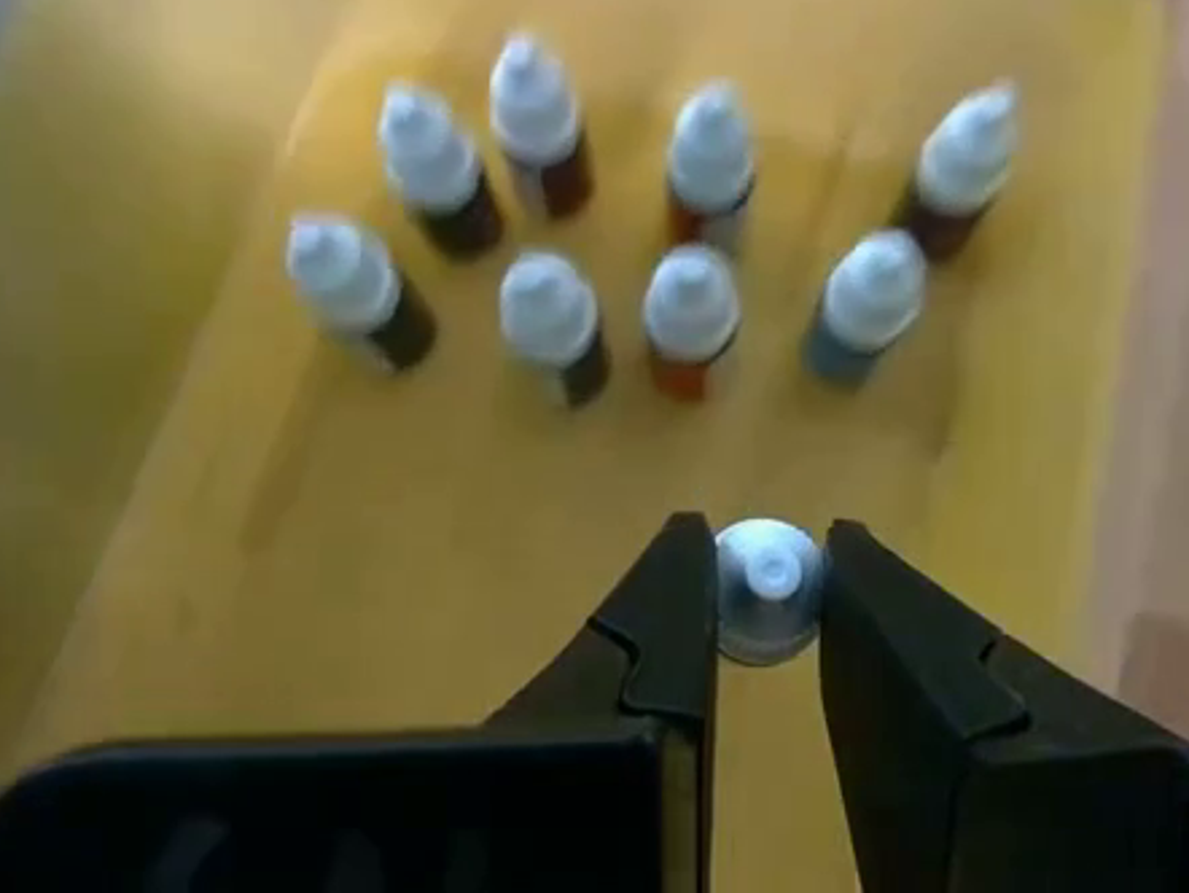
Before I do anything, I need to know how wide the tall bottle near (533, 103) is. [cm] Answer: 1.7cm
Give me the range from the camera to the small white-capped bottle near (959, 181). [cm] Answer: 17.3cm
